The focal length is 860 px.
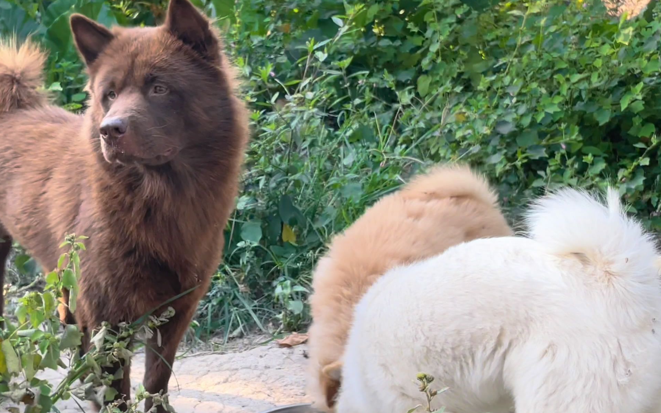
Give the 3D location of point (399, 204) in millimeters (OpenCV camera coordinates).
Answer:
(285, -9, 3607)

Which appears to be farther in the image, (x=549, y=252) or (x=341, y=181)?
(x=341, y=181)

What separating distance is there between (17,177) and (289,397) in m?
1.51

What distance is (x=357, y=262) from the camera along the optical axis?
328 centimetres

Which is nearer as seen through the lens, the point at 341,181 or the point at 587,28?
the point at 341,181

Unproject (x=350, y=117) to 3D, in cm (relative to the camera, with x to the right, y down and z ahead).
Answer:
(13, -59, 582)

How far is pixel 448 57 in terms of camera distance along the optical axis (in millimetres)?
6519

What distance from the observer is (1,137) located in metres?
3.76

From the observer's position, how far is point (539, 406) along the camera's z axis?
2.33m

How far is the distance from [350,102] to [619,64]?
1856 mm

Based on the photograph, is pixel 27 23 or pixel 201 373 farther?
pixel 27 23

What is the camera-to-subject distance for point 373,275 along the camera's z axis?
126 inches

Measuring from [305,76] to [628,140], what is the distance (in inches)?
86.1

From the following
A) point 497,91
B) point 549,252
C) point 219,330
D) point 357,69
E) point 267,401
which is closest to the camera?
point 549,252

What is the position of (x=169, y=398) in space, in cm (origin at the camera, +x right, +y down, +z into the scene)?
(-65, 77, 341)

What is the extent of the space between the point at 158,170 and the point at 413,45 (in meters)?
4.01

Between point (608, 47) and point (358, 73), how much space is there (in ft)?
5.50

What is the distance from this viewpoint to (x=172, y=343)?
3.27 m

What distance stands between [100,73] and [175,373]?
1593 millimetres

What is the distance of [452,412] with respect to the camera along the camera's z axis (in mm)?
2613

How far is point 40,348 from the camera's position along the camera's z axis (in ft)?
8.15

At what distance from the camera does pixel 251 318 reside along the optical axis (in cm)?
468

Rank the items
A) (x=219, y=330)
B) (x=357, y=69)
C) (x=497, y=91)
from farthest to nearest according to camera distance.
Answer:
(x=357, y=69), (x=497, y=91), (x=219, y=330)
